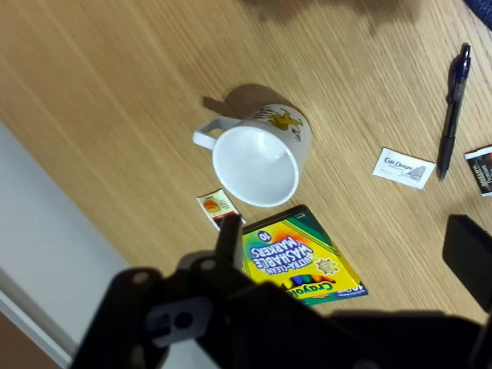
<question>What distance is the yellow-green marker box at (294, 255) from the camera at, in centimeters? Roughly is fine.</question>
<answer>53 cm</answer>
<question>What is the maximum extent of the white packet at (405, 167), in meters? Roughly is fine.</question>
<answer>0.06 m</answer>
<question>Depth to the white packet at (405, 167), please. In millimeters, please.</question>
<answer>412 mm</answer>
